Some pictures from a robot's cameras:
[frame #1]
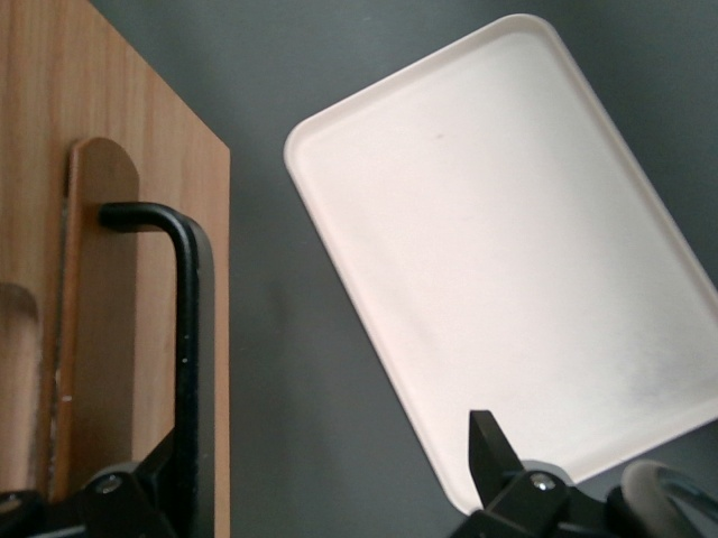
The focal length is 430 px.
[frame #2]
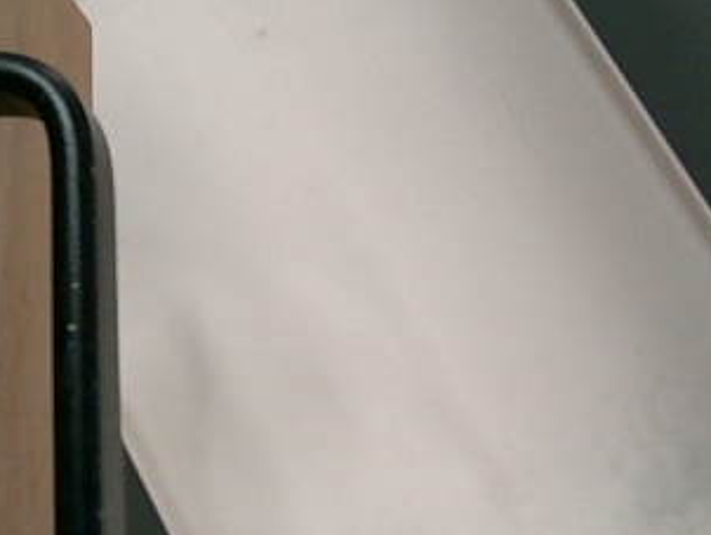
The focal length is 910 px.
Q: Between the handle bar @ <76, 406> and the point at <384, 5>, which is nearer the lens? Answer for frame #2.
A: handle bar @ <76, 406>
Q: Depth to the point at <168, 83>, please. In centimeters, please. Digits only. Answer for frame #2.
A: 41.8
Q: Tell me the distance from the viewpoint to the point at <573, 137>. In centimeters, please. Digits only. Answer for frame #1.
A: 36.9
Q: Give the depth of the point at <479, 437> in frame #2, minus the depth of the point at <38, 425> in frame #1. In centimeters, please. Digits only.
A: 26.0
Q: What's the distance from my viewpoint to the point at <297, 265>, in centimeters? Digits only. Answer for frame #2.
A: 39.6
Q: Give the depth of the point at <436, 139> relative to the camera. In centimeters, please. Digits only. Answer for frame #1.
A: 38.2
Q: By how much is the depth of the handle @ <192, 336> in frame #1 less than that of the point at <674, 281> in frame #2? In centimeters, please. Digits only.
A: 26.1
